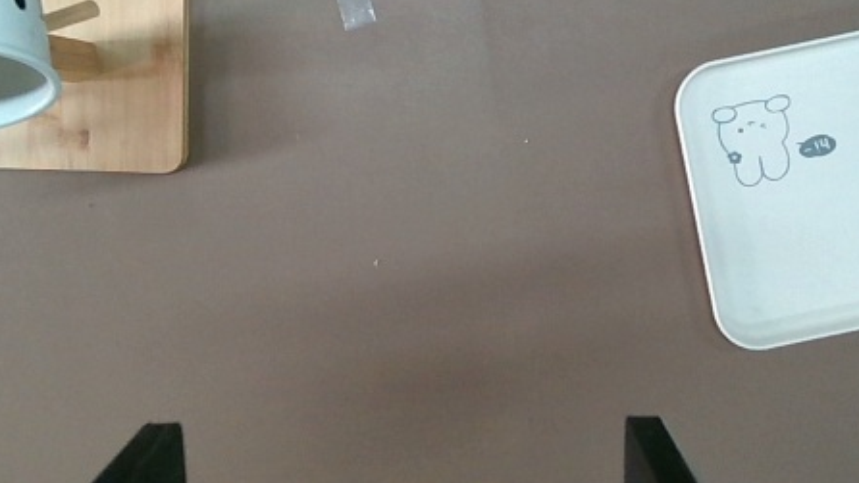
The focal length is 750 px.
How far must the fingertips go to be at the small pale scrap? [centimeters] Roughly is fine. about 43 centimetres
